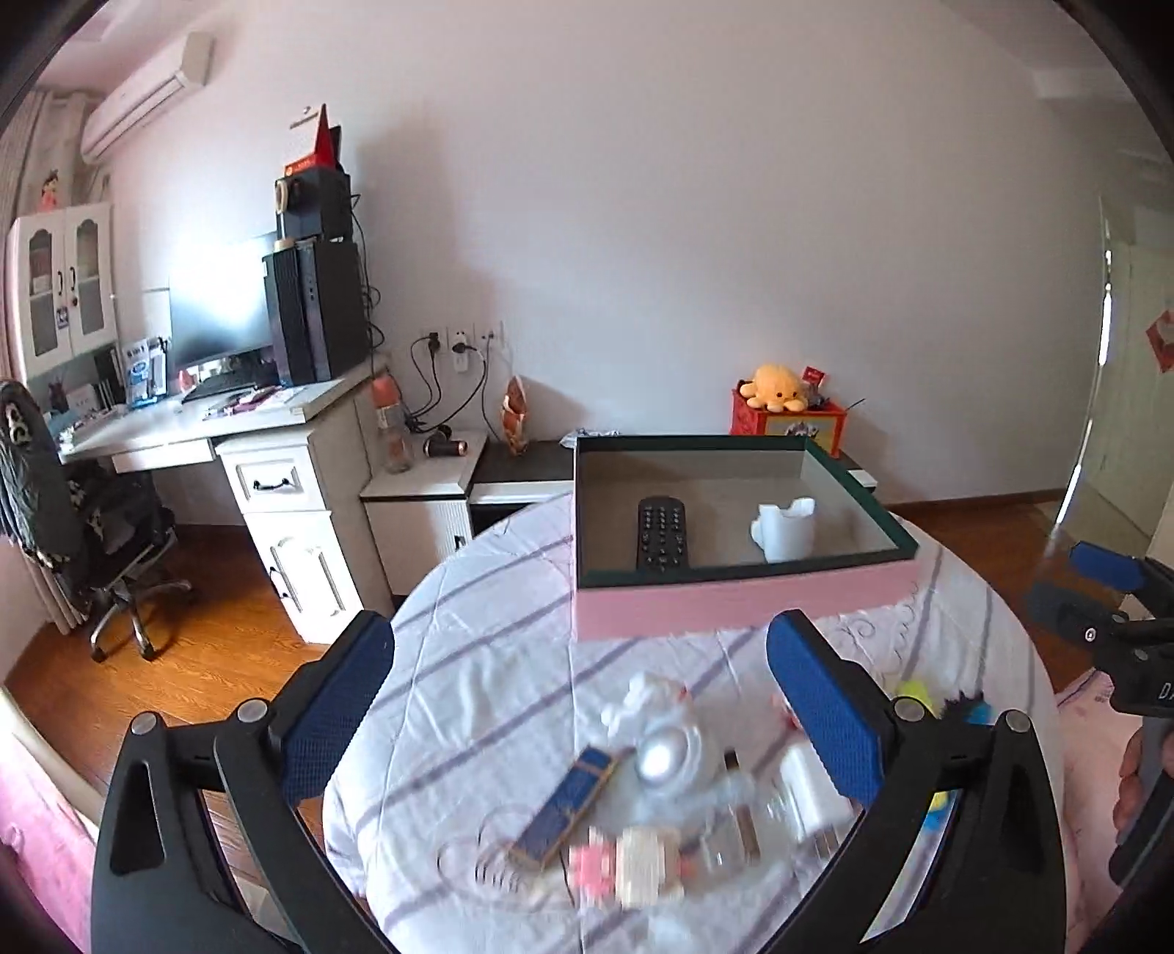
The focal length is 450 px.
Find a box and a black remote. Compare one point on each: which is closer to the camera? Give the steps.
Box: at (862, 564), depth: about 29.1 cm
Black remote: at (662, 544), depth: about 38.1 cm
Depths: 29.1 < 38.1
Closer to the camera: box
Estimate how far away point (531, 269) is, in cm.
122.2
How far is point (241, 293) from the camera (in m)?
1.032
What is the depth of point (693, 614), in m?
0.304
